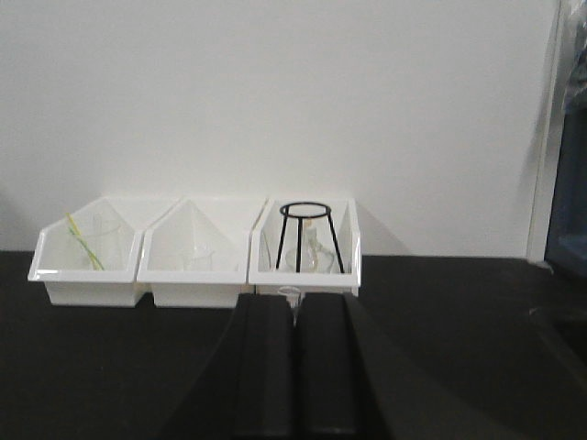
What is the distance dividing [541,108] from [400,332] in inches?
17.74

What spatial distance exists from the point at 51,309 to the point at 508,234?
0.762 m

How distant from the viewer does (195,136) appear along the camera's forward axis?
0.807m

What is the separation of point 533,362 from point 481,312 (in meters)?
0.115

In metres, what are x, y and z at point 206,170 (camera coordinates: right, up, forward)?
(-0.156, 0.060, 0.824)

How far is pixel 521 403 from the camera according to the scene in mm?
472

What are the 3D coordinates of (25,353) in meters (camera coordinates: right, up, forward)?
(-0.334, -0.188, 0.570)

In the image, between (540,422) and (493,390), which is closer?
(540,422)

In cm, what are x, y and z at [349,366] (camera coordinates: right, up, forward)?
(1.1, -3.2, 9.0)

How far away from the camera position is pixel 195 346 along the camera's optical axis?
57.6 centimetres

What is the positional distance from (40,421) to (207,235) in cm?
43.1

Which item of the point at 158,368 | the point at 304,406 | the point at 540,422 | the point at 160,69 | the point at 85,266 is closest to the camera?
the point at 304,406

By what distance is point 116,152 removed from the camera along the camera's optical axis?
2.711 ft

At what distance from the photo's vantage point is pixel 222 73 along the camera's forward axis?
0.774 metres

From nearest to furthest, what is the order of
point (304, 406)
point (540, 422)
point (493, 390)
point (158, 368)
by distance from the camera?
point (304, 406) < point (540, 422) < point (493, 390) < point (158, 368)

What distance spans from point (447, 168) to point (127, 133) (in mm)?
568

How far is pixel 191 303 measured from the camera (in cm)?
66.5

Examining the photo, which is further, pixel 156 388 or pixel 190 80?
pixel 190 80

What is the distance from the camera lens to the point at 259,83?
77.4cm

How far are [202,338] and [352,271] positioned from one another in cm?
21.8

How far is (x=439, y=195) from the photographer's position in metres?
0.806

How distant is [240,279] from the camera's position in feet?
2.056

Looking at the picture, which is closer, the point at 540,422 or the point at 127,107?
the point at 540,422
